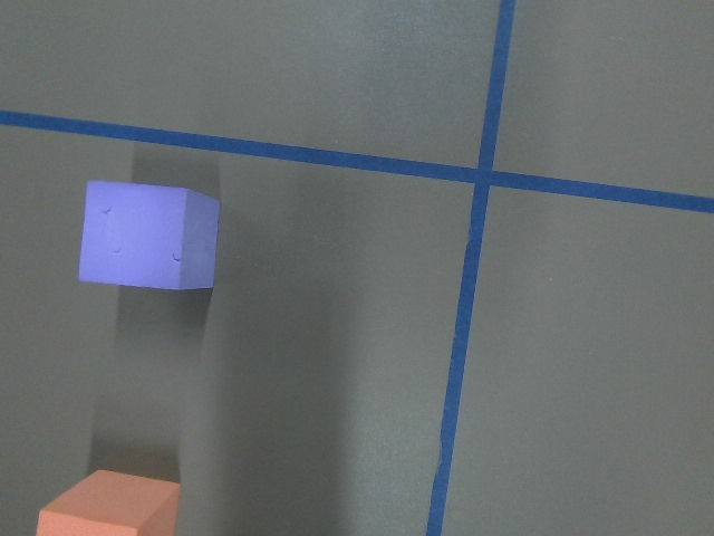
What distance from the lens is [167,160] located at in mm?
357

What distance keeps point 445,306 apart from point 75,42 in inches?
12.44

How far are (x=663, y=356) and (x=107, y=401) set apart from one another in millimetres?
383

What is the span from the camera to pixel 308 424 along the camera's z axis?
0.355m

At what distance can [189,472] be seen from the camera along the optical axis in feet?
1.174

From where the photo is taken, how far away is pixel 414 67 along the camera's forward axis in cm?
35.0

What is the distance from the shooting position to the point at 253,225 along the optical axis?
0.355 m

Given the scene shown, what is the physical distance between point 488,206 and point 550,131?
0.065 metres

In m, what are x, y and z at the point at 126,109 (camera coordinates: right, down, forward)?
(-0.160, -0.109, 0.357)

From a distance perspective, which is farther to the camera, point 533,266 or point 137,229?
point 533,266

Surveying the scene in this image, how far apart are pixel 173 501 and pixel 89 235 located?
18.9 centimetres

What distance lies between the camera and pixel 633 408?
34.8 cm

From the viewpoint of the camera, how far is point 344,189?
35.3cm

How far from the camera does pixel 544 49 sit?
347mm

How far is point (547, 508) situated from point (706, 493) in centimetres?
10.8

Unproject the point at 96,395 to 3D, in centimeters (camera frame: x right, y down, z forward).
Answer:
(-18.2, 9.1, 36.0)

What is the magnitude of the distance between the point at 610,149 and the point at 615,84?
44 mm

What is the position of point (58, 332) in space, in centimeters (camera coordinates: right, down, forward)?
(-20.9, 4.6, 36.0)

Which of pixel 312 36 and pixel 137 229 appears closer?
pixel 137 229

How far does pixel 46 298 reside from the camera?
1.181 feet
